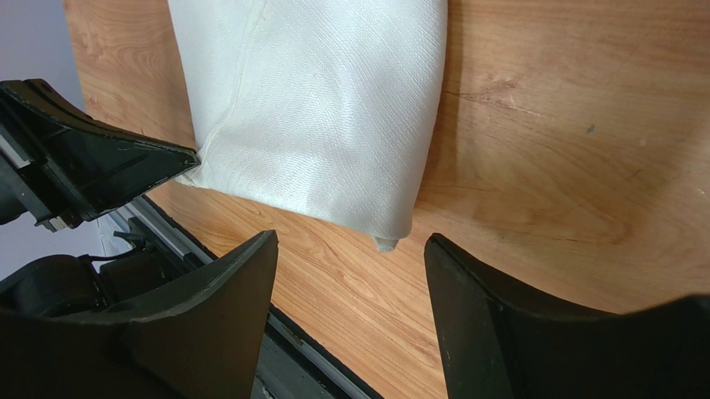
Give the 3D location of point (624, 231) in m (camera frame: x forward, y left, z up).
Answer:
(0.124, -0.096, -0.012)

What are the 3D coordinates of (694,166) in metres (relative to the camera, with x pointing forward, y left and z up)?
(0.108, -0.105, 0.010)

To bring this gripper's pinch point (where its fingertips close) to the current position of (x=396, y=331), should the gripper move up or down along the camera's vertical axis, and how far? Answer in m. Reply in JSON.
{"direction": "down", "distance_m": 0.062}

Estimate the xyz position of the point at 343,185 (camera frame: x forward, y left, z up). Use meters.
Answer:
(0.174, 0.004, 0.006)

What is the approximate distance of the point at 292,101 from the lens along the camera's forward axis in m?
0.204

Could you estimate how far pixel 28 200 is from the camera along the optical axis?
0.230 metres

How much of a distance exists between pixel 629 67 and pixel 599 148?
0.087 ft

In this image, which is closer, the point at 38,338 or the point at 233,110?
the point at 38,338

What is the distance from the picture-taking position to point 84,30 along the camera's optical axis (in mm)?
445

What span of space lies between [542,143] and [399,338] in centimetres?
13.8

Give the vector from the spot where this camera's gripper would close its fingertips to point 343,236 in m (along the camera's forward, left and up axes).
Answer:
(0.074, 0.004, -0.007)

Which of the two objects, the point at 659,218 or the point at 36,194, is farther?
the point at 36,194

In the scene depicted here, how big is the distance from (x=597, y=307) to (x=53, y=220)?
0.310 metres

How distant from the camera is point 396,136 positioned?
6.19 inches

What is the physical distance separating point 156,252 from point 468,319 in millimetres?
440

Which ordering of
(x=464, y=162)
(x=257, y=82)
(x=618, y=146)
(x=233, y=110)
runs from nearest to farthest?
(x=618, y=146) → (x=464, y=162) → (x=257, y=82) → (x=233, y=110)

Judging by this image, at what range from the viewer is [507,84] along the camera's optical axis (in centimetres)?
13.7

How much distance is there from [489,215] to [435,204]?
0.026 m

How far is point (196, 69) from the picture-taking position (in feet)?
0.888

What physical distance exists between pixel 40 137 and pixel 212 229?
15.0 centimetres

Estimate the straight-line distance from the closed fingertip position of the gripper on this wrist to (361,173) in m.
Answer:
0.035

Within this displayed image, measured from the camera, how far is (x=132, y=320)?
5.7 cm

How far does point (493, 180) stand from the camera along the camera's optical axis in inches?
5.93

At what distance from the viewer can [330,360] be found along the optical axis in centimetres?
28.2

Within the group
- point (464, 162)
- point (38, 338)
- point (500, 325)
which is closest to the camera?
point (38, 338)

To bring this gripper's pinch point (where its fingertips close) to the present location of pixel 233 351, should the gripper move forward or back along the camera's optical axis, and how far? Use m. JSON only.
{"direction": "back", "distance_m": 0.053}

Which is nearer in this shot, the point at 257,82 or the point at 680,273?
the point at 680,273
